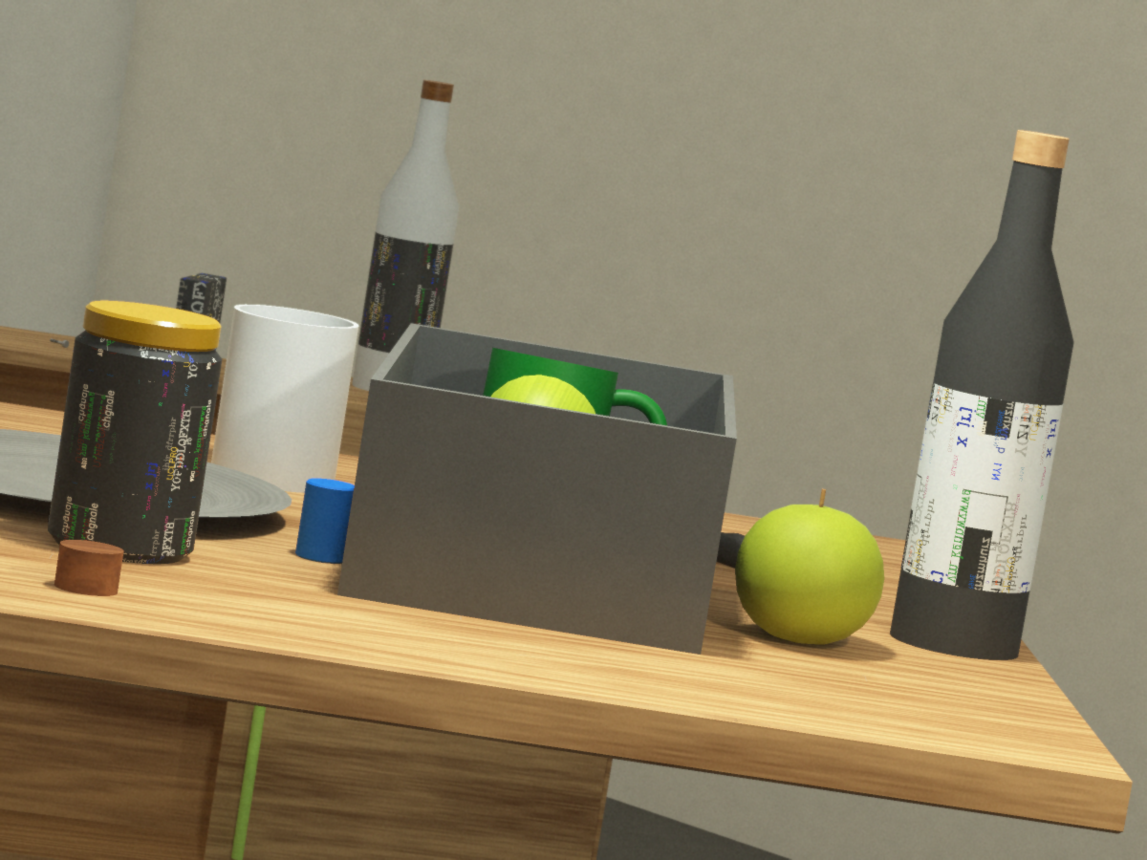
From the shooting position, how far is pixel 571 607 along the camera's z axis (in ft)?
7.148

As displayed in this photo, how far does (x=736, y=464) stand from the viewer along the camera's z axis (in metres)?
5.455

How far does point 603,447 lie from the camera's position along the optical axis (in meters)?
2.167

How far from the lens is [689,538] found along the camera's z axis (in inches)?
85.50

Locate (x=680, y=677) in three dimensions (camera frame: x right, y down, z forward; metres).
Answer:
(0.056, 0.130, 2.107)

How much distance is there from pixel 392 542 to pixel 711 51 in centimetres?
336.4

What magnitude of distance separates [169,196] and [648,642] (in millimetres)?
4028

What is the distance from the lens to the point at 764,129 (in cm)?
542.4

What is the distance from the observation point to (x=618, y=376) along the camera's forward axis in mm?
2458

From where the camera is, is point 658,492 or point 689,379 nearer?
point 658,492

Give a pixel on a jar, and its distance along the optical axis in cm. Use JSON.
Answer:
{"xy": [137, 430], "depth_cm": 216.3}

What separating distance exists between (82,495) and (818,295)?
10.684 ft

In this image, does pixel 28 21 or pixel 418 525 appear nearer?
pixel 418 525

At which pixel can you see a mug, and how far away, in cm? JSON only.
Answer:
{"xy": [285, 395], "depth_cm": 249.8}

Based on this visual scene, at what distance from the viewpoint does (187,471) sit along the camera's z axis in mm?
2183

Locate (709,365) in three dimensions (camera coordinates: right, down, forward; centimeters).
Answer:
(18.6, -8.8, 548.3)

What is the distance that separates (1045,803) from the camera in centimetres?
203.2

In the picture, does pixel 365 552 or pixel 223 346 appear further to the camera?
pixel 223 346

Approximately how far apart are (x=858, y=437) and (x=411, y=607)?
3183 millimetres
